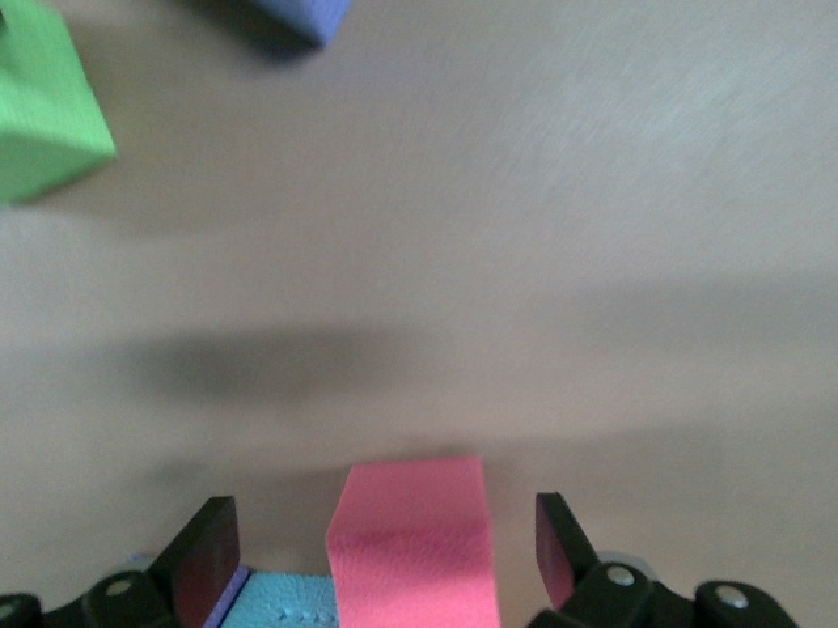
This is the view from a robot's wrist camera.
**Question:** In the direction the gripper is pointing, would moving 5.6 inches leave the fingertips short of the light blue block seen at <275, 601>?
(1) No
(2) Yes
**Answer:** 1

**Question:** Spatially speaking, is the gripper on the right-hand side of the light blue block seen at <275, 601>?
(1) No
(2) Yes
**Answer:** 2

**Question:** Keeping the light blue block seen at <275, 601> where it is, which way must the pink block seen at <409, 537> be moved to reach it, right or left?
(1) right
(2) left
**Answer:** 2

